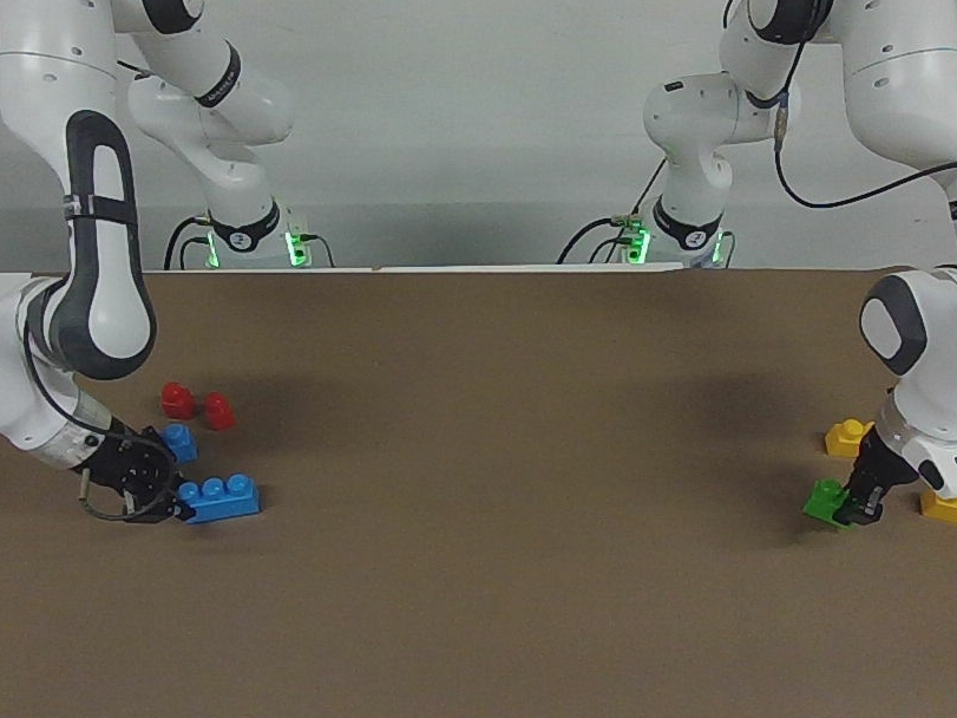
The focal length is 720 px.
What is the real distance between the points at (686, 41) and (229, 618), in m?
1.469
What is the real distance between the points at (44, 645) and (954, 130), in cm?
115.3
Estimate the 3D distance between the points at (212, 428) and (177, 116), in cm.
47.8
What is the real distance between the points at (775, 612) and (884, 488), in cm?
19.9
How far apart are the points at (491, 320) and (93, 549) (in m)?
0.660
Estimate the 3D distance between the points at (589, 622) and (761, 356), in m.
0.527
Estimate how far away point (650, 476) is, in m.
1.016
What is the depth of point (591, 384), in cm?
110.7
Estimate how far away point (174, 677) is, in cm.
84.6
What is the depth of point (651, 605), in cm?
90.7
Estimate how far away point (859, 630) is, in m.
0.893
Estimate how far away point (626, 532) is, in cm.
96.5
